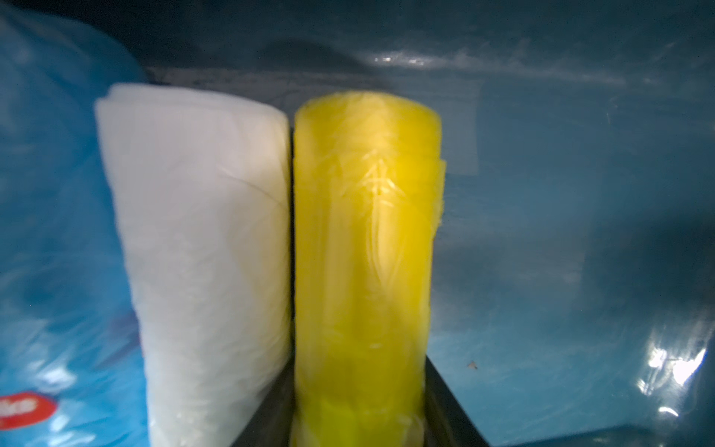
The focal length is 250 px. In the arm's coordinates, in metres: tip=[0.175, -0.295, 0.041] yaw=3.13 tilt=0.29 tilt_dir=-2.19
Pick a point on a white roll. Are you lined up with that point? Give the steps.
White roll: at (162, 177)
Spot straight below the gripper: (350, 332)
Error right in the picture ≈ -0.048 m
Error up in the picture ≈ 0.067 m
Picture right, in the arm's axes = (cos(yaw), sin(yaw)) = (cos(3.13), sin(3.13)) = (-1.000, 0.012)
Picture up, in the arm's axes = (-sin(yaw), cos(yaw)) = (-0.012, -1.000)
Move = error right × picture right + error up × picture up = -0.048 × (-1.000, 0.012) + 0.067 × (-0.012, -1.000) = (0.047, -0.068) m
Target = tip + move = (0.175, -0.295) + (0.047, -0.068) = (0.222, -0.363) m
Length of the move = √(0.047² + (-0.068)²) = 0.083 m
Lined up (within 0.02 m)? 0.083 ≥ 0.02, so no
